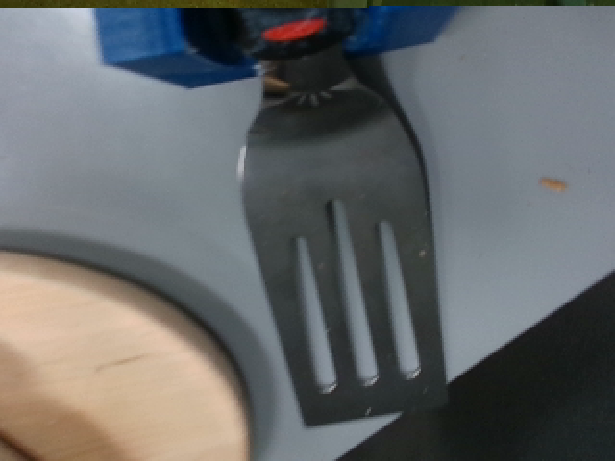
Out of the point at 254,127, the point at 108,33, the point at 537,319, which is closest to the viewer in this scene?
the point at 108,33

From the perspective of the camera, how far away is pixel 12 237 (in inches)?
5.68

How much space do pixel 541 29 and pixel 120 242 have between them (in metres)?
0.108

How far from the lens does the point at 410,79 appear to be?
129 mm

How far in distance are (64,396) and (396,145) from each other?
9.9 cm

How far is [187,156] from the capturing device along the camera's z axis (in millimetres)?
136

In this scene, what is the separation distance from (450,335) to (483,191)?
0.041 meters

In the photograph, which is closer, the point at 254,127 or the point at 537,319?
the point at 254,127

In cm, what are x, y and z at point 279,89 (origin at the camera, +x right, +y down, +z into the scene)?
(-0.8, -2.9, 12.3)

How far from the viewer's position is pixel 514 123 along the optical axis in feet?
0.436

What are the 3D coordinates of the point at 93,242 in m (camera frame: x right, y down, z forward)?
(-0.055, 0.004, 0.145)

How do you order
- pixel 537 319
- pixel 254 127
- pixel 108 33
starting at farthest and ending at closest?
pixel 537 319 > pixel 254 127 > pixel 108 33

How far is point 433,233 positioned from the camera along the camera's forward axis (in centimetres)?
14.4

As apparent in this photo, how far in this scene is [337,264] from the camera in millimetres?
147

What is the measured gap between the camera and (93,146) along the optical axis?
13.5cm

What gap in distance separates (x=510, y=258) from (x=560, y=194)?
19 mm

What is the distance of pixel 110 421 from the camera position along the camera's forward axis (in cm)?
14.7

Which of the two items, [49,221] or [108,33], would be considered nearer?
[108,33]

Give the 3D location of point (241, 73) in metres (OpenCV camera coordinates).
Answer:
(-0.014, -0.029, 0.110)

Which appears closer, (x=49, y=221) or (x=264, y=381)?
(x=49, y=221)

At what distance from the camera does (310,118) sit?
0.128 meters

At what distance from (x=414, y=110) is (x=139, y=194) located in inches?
2.64
